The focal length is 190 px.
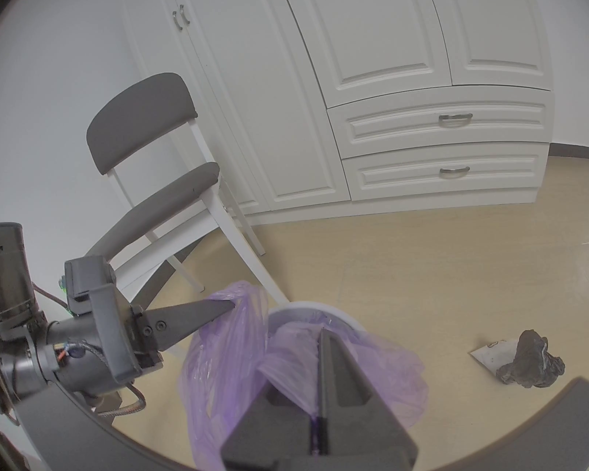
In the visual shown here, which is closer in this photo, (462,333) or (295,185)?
(462,333)

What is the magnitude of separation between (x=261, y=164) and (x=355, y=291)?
0.62 meters

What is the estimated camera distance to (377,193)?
2.244 feet

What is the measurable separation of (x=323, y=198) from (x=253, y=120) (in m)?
0.42

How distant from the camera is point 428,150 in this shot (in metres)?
0.50

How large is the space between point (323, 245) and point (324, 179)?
26.1cm

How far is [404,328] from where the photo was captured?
376 mm

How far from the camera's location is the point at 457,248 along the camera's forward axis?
46.2cm

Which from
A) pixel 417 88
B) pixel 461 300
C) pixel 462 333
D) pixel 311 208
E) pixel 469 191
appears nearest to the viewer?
pixel 462 333

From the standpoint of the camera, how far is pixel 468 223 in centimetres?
50.5

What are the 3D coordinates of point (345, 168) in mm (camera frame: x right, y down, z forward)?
(188, -249, 662)

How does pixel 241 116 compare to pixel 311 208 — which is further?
pixel 311 208

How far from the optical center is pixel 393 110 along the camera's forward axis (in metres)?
0.46

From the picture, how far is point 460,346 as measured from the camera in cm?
28.1

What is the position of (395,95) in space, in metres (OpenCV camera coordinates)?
(0.287, -0.416, 0.431)

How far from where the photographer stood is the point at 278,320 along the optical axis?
0.29 metres

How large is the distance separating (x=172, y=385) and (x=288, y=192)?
2.823 ft

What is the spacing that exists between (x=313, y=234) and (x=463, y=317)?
0.61 m

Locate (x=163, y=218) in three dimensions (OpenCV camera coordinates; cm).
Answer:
(-21.4, -2.7, 27.8)

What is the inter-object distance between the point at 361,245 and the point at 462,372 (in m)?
0.48

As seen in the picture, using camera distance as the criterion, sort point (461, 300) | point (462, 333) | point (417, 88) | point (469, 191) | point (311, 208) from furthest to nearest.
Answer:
point (311, 208) > point (469, 191) > point (417, 88) > point (461, 300) > point (462, 333)

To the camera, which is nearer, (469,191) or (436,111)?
(436,111)

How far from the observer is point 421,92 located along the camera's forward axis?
1.288ft
